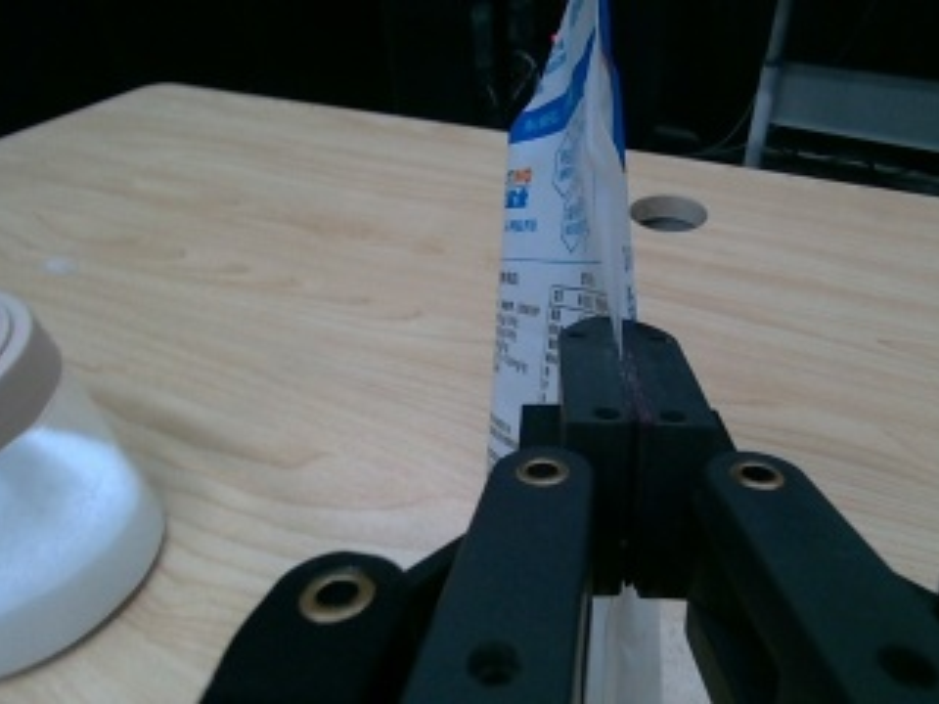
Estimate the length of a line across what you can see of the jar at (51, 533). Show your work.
Physical size ≈ 9.6 cm
Opposite edges: (51, 341), (51, 655)
Size in pixels = 655 − 341 = 314 px
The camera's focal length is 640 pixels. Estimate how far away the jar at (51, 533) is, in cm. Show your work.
Depth = focal length × physical size / size in pixels = 640 × 9.6 / 314 = 19.6 cm
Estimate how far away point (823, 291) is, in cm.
33.7
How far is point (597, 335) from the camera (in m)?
0.114
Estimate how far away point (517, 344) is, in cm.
15.6
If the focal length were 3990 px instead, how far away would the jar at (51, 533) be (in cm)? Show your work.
Depth = focal length × physical size / size in pixels = 3990 × 9.6 / 314 = 122.0 cm
